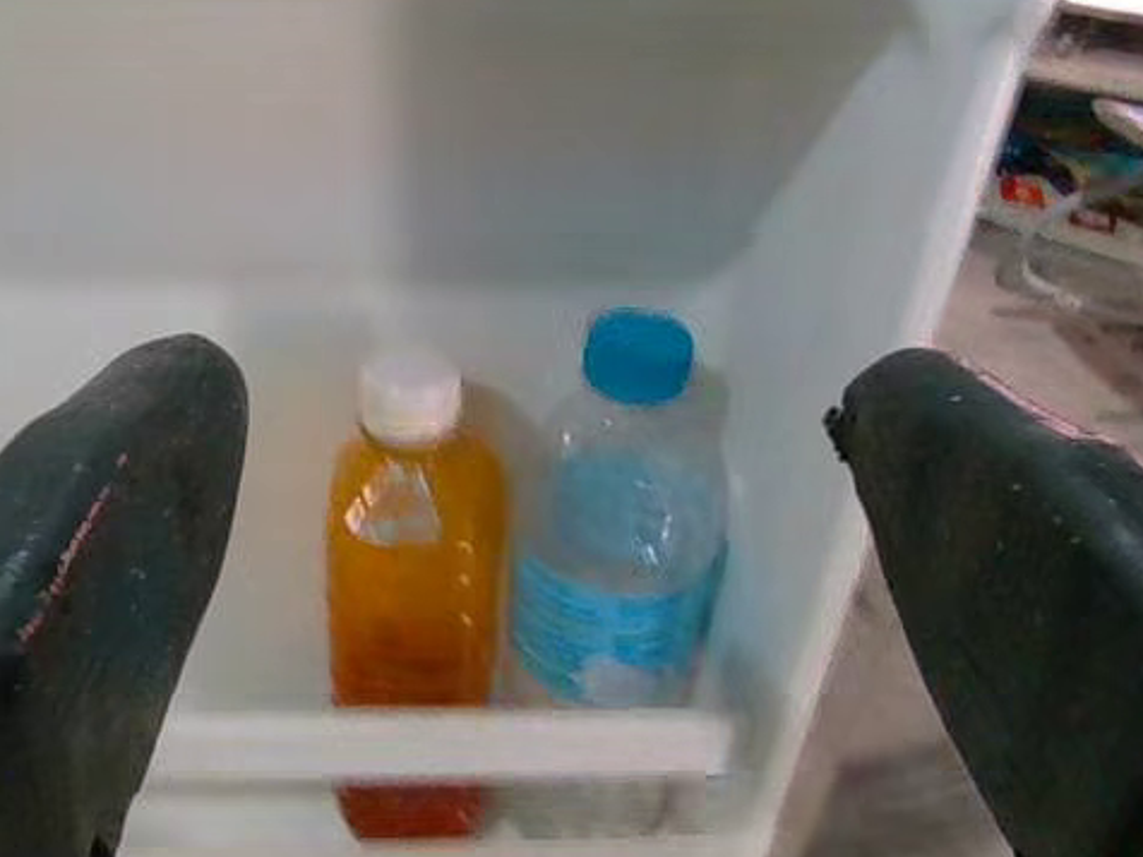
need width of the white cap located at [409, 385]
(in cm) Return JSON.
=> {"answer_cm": 3.0}
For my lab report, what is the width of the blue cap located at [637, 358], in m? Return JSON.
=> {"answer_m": 0.029}
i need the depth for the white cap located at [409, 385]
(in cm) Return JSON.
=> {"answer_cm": 28.4}
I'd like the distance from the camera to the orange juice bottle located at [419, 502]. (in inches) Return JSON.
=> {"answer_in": 11.5}
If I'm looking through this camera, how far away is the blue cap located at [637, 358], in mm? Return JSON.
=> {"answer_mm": 263}
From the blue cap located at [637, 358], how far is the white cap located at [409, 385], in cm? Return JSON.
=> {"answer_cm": 6.7}
